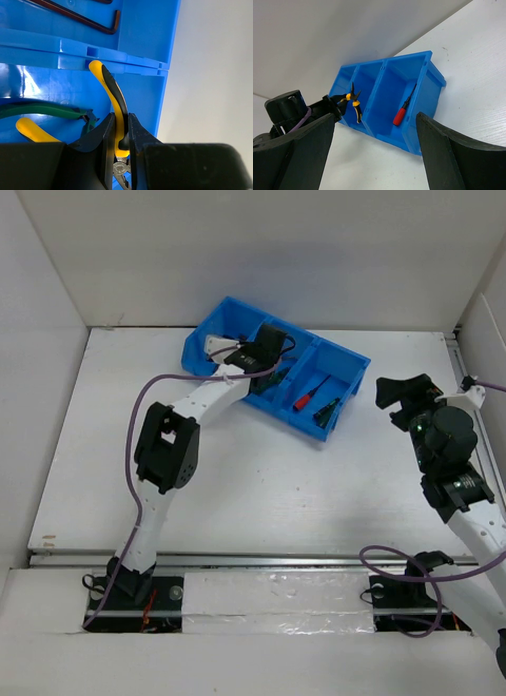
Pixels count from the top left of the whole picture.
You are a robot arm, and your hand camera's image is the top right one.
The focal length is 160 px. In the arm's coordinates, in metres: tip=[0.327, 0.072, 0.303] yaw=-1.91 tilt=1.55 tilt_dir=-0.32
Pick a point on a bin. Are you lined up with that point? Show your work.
Bin: pixel (432, 77)
Spot straight below the gripper: (473, 167)
Offset right in the picture ≈ 0.000 m
Offset up in the picture ≈ 0.195 m
Picture right, in the arm's axes = (cos(yaw), sin(yaw)) = (cos(-1.91), sin(-1.91)) = (-0.333, -0.943)
Picture up, in the arm's axes = (-sin(yaw), cos(yaw)) = (0.943, -0.333)
Move = offset right × picture right + offset up × picture up = 0.000 × (-0.333, -0.943) + 0.195 × (0.943, -0.333) = (0.184, -0.065) m
Target = tip + move = (0.327, 0.072) + (0.184, -0.065) = (0.511, 0.007) m
Distance to move = √(0.184² + (-0.065)²) = 0.195 m
Lined up (within 0.02 m)? 0.195 ≥ 0.02, so no
